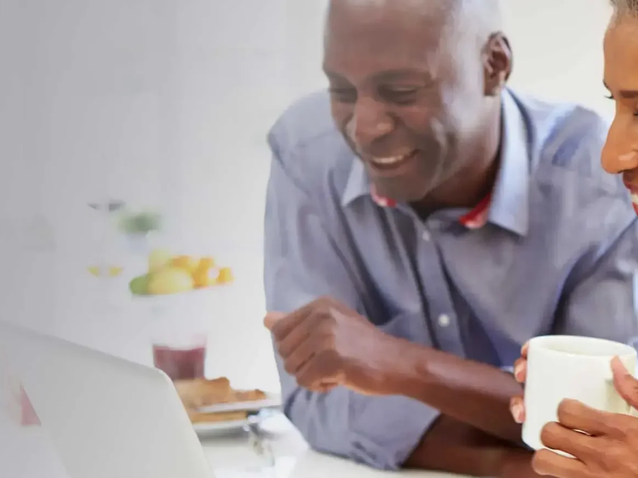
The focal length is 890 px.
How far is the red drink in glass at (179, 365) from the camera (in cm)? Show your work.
Opposite edges: (154, 362), (204, 362)
Physical span ≈ 6.5 cm
Span in pixels = 204 − 154 = 50 px
Depth = focal length × physical span / span in pixels = 890 × 6.5 / 50 = 115.7 cm
